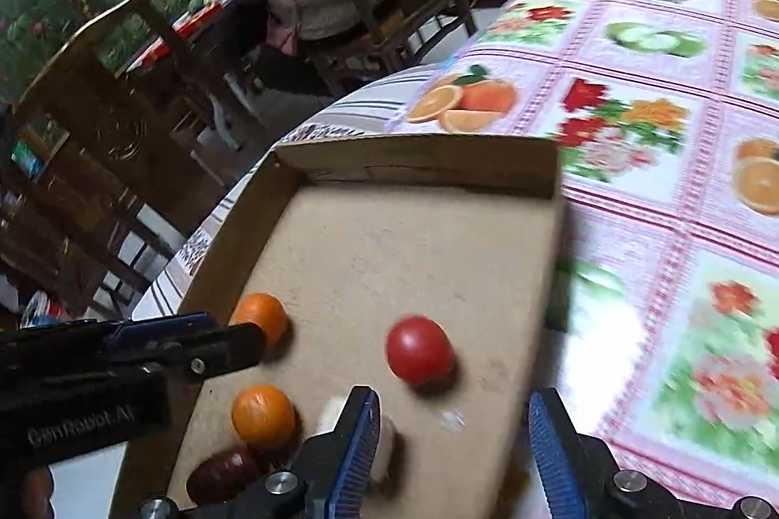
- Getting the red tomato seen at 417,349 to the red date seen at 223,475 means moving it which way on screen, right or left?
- left
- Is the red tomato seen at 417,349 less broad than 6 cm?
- yes
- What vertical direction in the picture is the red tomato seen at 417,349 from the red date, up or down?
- up
